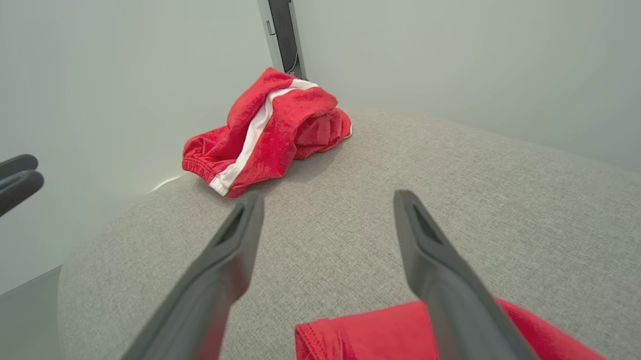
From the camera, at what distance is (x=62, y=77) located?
0.634 meters

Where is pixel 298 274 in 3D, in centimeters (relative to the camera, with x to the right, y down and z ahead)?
(-1.8, 7.6, 26.8)

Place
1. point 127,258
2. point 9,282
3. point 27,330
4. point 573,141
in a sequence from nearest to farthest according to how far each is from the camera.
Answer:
point 127,258
point 573,141
point 27,330
point 9,282

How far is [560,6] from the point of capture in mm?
513

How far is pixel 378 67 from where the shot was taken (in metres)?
0.867

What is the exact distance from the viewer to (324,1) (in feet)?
2.980

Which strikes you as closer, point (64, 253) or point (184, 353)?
point (184, 353)

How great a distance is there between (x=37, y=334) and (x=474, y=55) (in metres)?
1.037

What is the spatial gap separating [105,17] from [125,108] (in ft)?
0.607

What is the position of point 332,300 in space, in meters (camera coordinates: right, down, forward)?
(0.009, 0.087, 0.242)

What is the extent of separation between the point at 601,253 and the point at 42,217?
939 millimetres

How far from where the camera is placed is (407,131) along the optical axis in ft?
1.445

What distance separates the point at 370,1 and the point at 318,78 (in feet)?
1.106

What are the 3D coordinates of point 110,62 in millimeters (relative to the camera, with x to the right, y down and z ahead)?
(-434, -243, 670)

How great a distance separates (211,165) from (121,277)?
0.455 feet

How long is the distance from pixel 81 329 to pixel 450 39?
2.469ft

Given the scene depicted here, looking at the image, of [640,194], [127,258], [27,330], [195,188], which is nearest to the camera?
[640,194]

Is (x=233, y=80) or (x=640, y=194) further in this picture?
(x=233, y=80)

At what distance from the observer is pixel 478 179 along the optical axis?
1.059 ft

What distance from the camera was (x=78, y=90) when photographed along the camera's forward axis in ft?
2.156

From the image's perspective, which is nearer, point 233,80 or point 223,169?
point 223,169

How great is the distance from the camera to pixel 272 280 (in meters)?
0.269

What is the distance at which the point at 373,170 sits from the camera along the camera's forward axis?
0.364 meters
